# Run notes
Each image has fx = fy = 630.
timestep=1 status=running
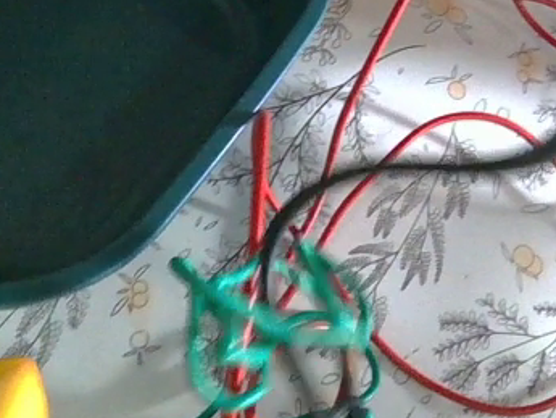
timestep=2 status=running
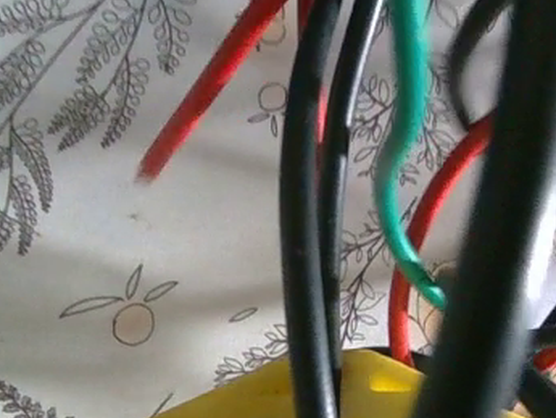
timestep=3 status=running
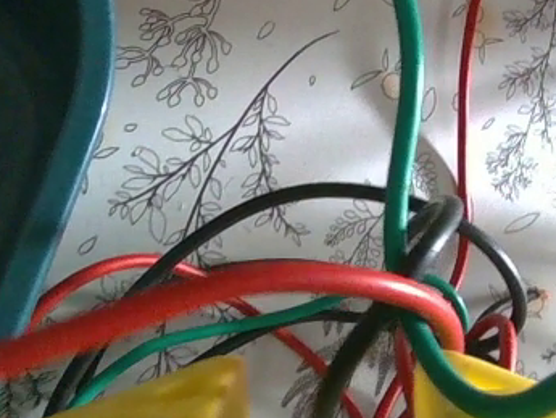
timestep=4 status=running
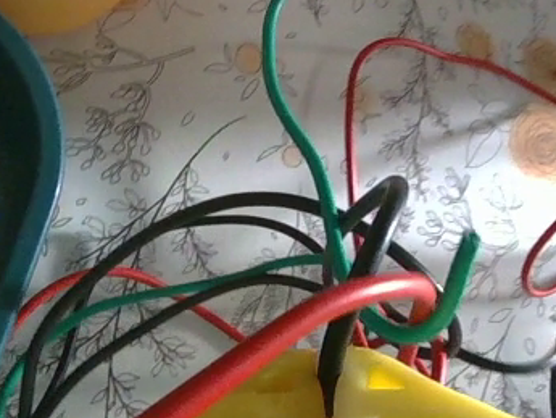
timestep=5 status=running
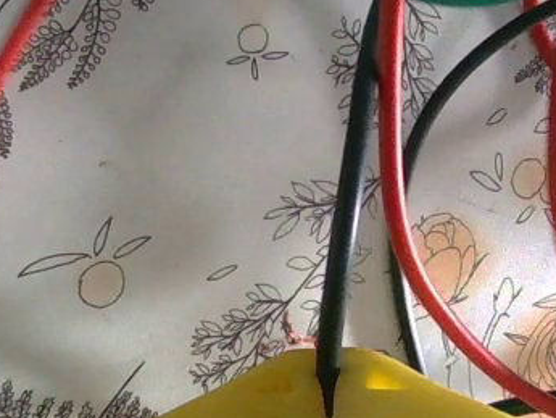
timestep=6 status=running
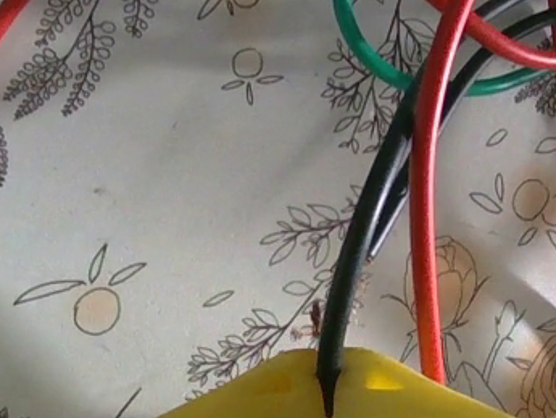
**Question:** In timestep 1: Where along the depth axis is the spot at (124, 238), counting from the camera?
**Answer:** 150 mm

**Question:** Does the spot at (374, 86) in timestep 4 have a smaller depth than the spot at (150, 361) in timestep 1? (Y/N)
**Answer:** N

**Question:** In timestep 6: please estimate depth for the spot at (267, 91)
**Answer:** 116 mm

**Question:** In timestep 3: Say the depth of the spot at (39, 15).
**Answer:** 148 mm

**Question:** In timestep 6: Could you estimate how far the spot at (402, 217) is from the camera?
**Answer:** 122 mm

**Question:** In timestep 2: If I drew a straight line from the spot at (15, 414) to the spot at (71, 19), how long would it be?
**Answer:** 76 mm

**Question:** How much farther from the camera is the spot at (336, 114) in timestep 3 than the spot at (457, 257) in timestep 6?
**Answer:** 56 mm

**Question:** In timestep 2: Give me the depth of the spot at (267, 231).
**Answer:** 127 mm

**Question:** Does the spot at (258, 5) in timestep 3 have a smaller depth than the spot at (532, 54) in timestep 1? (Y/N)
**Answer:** Y

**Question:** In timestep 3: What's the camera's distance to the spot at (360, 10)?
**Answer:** 186 mm

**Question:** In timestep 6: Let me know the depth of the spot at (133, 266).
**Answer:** 116 mm

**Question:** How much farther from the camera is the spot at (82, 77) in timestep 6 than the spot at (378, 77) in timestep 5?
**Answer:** 22 mm

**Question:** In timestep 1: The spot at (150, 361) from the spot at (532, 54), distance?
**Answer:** 204 mm

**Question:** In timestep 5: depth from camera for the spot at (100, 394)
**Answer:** 117 mm

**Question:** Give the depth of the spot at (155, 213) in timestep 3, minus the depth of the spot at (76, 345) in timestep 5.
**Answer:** 51 mm

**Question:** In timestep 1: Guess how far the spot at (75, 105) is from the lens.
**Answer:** 221 mm

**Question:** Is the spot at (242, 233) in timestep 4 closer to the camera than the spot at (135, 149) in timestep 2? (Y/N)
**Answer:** N

